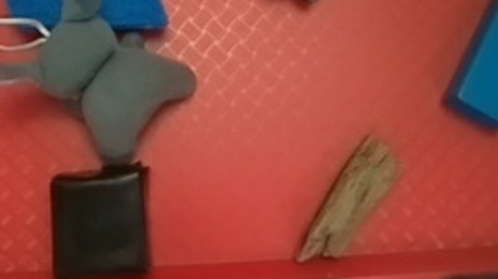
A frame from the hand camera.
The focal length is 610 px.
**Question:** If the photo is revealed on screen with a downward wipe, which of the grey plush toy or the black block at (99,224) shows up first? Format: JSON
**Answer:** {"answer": "the grey plush toy"}

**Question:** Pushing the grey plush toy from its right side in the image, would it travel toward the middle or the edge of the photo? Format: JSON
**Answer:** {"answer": "the edge"}

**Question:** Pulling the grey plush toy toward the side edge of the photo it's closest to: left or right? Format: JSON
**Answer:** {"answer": "left"}

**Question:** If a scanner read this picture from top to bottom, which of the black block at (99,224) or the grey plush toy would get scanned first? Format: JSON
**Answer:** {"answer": "the grey plush toy"}

